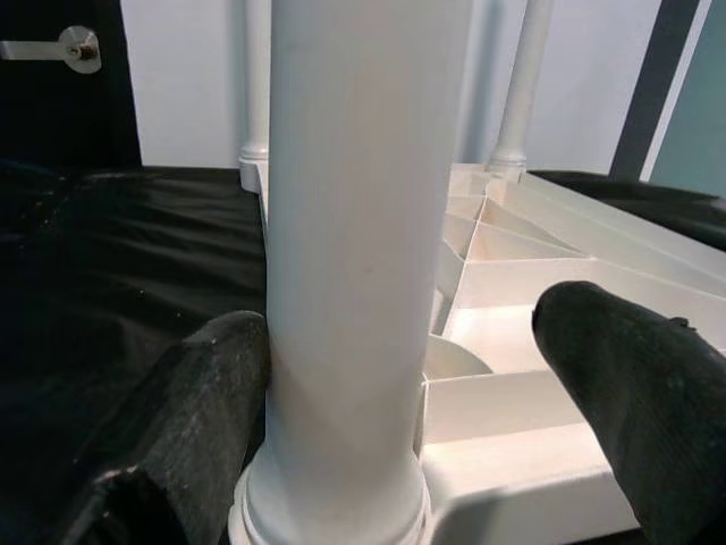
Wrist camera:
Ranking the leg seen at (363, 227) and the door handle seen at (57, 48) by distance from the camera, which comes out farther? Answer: door handle
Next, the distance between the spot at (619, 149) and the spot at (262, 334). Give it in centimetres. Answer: 90.6
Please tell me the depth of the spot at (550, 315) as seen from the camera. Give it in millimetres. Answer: 97
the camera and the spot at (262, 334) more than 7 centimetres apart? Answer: Yes
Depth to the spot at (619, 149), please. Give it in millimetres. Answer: 829
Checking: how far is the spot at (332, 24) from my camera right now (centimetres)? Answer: 7.1
